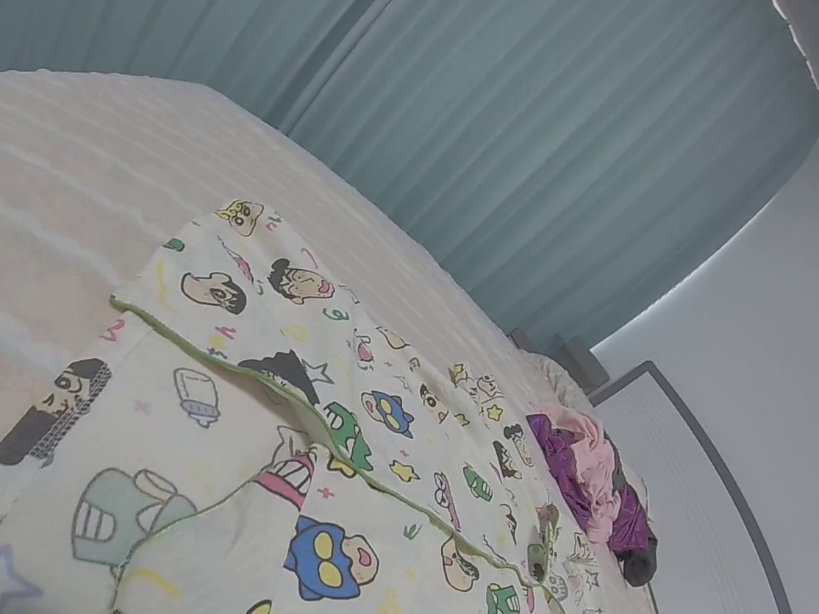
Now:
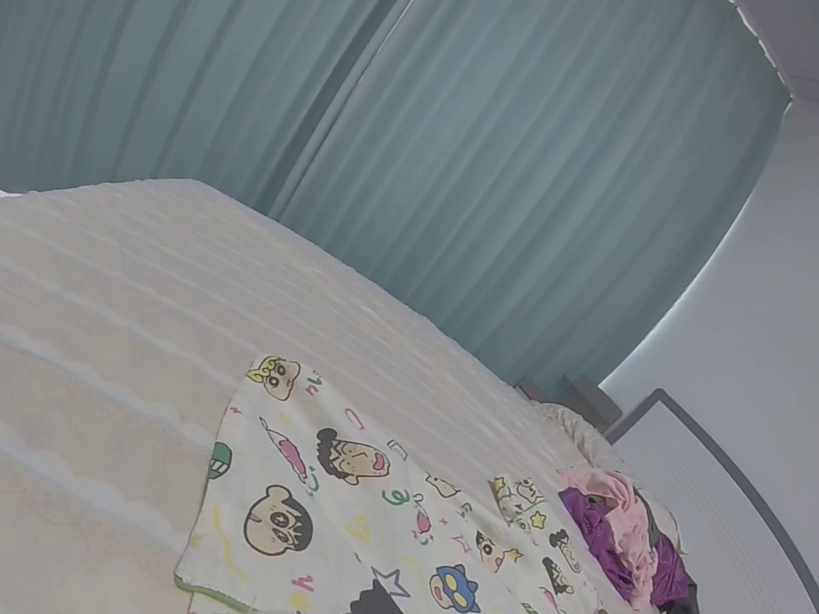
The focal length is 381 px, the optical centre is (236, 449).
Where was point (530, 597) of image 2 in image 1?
[473, 461]
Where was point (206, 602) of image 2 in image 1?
[134, 318]
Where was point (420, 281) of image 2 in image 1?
[423, 215]
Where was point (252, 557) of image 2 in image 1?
[183, 301]
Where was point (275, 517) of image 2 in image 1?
[214, 290]
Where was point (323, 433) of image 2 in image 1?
[277, 263]
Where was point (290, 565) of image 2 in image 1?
[217, 316]
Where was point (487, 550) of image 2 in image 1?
[430, 401]
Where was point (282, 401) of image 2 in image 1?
[244, 235]
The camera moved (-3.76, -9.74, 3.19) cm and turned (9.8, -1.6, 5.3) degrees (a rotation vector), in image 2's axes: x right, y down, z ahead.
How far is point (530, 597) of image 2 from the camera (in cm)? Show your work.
Same point in image 1: (473, 461)
Lens distortion: too large to triangulate
Depth by eye ≈ 29.1 cm
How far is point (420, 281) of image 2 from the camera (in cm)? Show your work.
Same point in image 1: (423, 215)
Lens distortion: too large to triangulate
Depth by eye ≈ 138.1 cm
